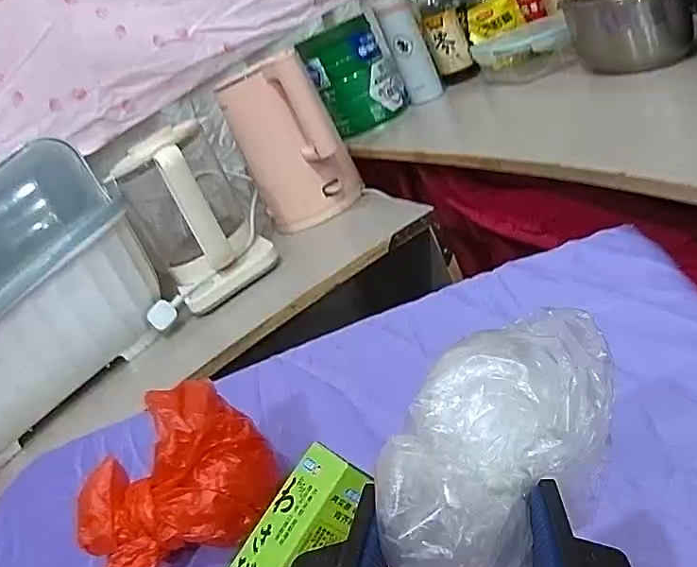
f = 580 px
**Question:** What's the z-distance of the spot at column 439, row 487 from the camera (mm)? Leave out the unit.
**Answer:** 115

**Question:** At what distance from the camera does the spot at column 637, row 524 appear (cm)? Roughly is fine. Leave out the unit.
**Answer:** 22

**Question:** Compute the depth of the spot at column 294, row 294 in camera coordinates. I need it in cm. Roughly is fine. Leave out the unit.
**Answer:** 68

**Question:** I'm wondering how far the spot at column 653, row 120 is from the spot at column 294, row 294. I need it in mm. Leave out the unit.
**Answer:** 435

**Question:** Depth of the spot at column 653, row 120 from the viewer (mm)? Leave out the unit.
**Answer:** 517

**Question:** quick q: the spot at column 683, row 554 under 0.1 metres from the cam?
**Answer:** No.

